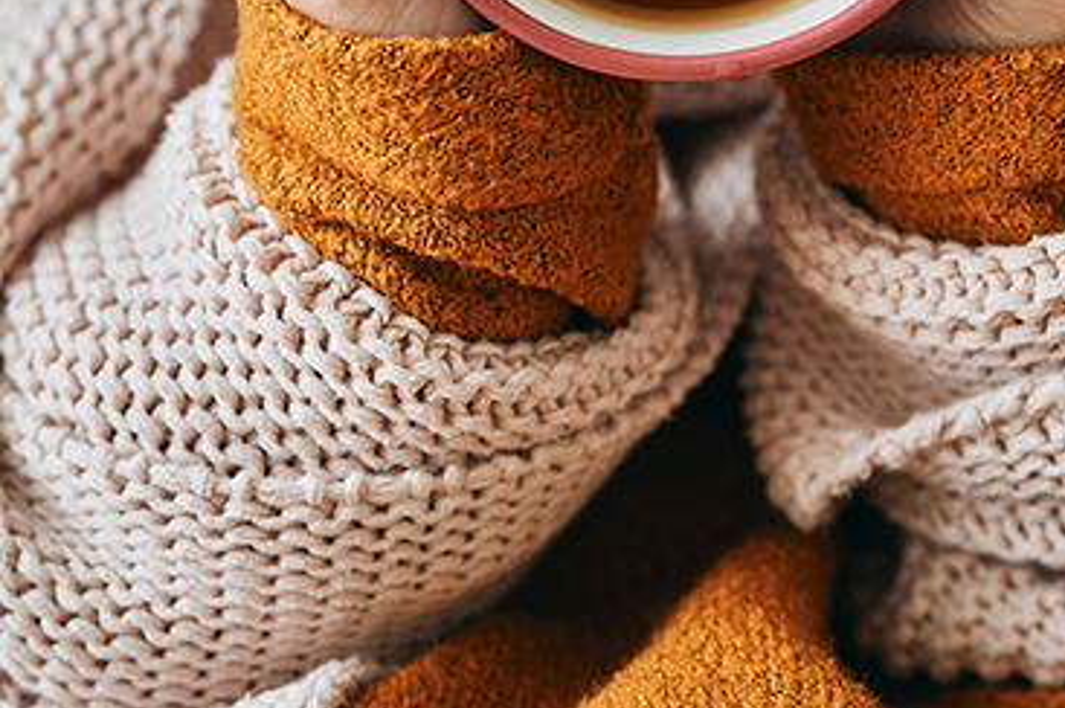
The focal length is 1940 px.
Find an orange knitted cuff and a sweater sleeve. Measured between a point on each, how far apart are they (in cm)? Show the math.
Orange knitted cuff: pixel (445, 166), depth ≈ 33.9 cm
Sweater sleeve: pixel (996, 123), depth ≈ 35.2 cm
Offset across the image ≈ 9.8 cm
Depth offset = 35.2 - 33.9 = 1.3 cm
Total distance = sqrt(offset across the image^2 + depth offset^2) = sqrt(9.8^2 + 1.3^2) = 9.9 cm
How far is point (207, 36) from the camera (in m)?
0.417
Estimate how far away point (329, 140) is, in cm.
34.3
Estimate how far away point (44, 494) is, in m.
0.372
